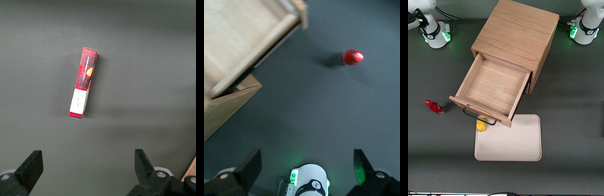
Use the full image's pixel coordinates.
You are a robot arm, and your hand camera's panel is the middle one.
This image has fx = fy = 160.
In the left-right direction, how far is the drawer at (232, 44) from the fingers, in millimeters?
178 to the left
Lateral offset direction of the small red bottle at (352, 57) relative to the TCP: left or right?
right
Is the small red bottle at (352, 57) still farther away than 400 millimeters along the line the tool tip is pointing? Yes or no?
No
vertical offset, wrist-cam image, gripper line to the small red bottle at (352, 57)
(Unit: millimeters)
131 up
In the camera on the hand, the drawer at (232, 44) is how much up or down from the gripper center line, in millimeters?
147 up
